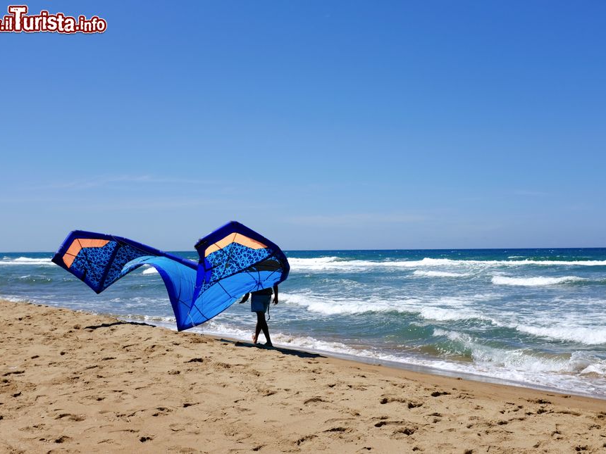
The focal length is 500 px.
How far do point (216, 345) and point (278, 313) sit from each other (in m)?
5.21

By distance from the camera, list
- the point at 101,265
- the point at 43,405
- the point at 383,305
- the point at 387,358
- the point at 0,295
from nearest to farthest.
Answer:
the point at 43,405
the point at 387,358
the point at 101,265
the point at 383,305
the point at 0,295

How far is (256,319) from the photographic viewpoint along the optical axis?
11534 millimetres

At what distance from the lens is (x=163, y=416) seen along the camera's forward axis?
4.12 metres

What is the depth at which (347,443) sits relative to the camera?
359 cm

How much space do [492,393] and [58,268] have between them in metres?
34.6

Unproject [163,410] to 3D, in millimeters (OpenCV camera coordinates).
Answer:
(-1163, 1541, 4249)

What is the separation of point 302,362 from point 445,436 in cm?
288

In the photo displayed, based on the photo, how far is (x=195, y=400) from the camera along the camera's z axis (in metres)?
4.52

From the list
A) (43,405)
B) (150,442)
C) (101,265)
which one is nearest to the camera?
(150,442)

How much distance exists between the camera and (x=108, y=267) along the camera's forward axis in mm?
9309

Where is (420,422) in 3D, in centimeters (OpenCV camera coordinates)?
(94, 157, 401)

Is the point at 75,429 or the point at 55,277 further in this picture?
the point at 55,277

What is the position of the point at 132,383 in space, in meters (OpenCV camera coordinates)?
(-1.69, 1.56, 5.06)

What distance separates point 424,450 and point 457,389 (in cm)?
206

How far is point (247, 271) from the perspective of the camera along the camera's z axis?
7892mm

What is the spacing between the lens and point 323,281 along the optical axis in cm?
2167

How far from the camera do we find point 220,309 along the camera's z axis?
26.3 feet

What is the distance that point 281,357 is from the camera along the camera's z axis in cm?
655

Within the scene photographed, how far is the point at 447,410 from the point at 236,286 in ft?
14.2

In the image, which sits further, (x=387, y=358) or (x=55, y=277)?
(x=55, y=277)

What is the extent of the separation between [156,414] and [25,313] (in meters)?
7.97
